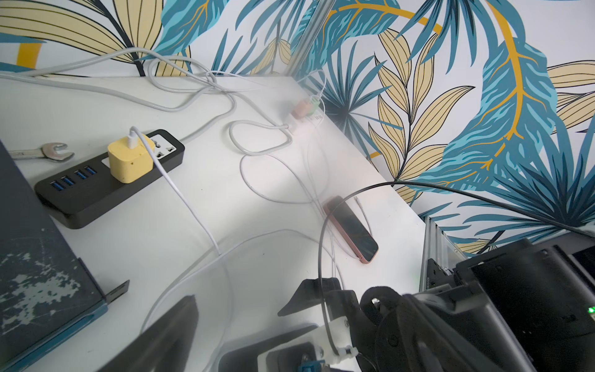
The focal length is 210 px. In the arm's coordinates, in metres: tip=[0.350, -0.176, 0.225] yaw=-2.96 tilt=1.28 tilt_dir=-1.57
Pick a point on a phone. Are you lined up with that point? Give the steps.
Phone: pixel (356, 235)
Spot straight below the gripper: (196, 358)
Error right in the image ≈ 0.277 m
Error up in the image ≈ 0.218 m
Image right, in the arm's axes = (cos(yaw), sin(yaw)) = (cos(-2.96), sin(-2.96)) = (-0.984, -0.181)
Image up, in the arm's axes = (-sin(yaw), cos(yaw)) = (0.181, -0.984)
Move = error right × image right + error up × image up = 0.277 × (-0.984, -0.181) + 0.218 × (0.181, -0.984) = (-0.233, -0.265) m
New position = tip + move = (0.350, -0.176) + (-0.233, -0.265) = (0.117, -0.441) m
Distance to move = √((-0.233)² + (-0.265)²) = 0.353 m
Lined up (within 0.02 m)? 0.353 ≥ 0.02, so no
